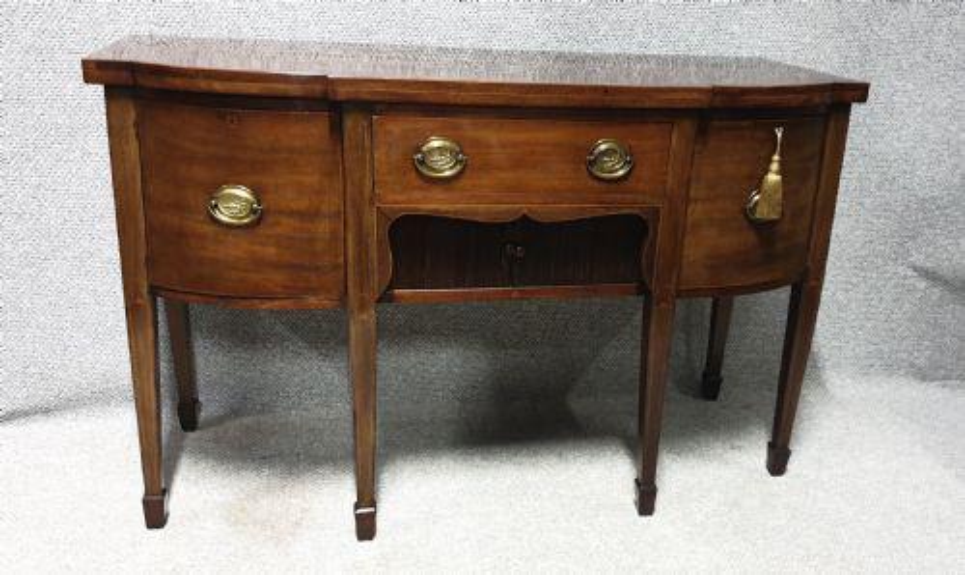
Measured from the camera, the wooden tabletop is 263 cm away.
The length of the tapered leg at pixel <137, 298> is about 84 cm.
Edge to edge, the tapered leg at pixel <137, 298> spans 5 cm.
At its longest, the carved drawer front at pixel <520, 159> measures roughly 54 cm.
